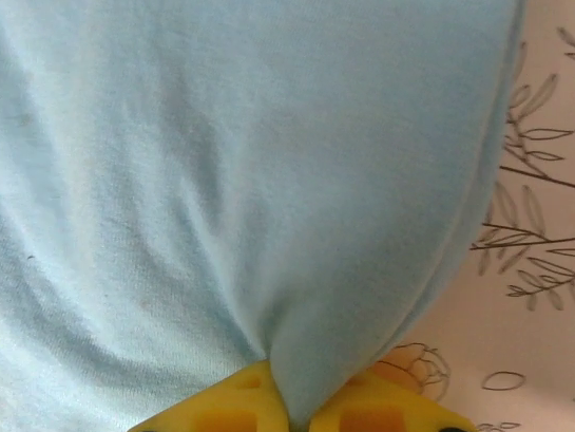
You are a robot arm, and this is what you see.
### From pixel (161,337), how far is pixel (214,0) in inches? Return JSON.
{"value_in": 2.7}

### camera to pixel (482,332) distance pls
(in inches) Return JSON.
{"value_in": 3.3}

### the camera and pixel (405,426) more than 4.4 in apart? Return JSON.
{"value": false}

